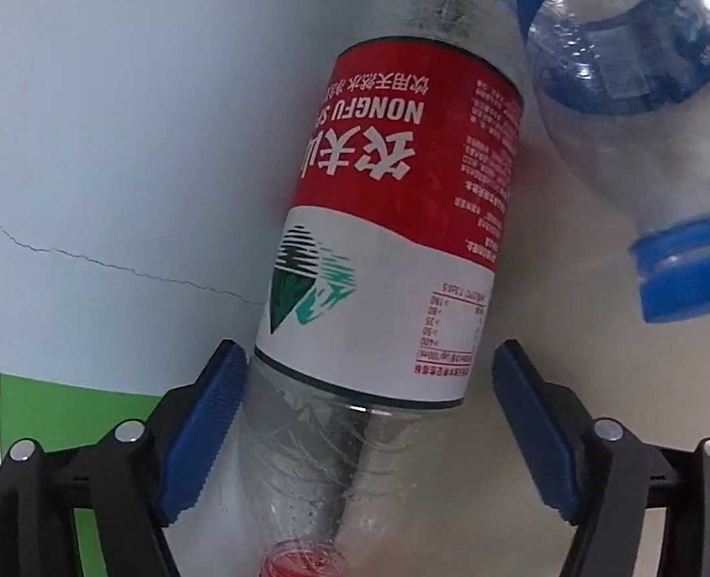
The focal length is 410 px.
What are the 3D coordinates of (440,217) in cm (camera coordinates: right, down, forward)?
(2.0, -1.6, 9.2)

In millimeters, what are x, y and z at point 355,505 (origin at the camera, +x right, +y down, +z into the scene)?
(0, 60, 102)

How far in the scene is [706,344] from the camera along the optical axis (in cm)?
7.0

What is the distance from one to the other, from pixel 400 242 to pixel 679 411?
0.081 meters

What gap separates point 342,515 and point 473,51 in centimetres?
13.0

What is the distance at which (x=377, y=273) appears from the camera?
3.64 inches

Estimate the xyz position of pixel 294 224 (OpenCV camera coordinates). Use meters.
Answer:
(-0.016, -0.016, 0.103)

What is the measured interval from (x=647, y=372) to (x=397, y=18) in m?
0.114

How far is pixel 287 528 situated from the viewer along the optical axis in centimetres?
10.2

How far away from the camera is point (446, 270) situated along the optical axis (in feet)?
0.308

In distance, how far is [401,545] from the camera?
4.53 inches

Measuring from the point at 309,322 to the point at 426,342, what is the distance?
1.10 inches

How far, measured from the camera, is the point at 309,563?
0.100 metres

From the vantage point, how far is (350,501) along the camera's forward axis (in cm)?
10.1

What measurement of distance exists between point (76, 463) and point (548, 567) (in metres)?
0.120

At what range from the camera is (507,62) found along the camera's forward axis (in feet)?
0.311

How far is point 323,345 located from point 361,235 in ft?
0.089

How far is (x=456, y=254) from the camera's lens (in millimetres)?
94

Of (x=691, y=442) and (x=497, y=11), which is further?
(x=497, y=11)
